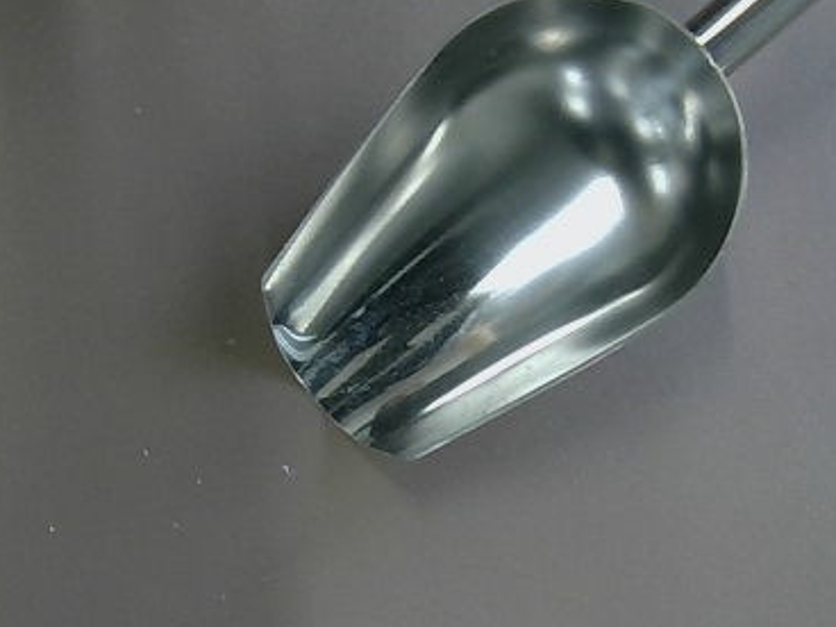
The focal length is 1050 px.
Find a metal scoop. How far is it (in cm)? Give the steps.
Position in the image: (537, 201)
Edge pixels: (505, 6), (733, 221)
Apparent size = √((733 − 505)² + (221 − 6)²) = 313 px
True size ≈ 8.6 cm
Distance from the camera = focal length × true size ÷ apparent size = 1050 × 8.6 ÷ 313 = 28.8 cm
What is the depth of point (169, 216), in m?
0.33
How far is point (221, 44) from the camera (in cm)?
32.6
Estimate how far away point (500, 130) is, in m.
0.30
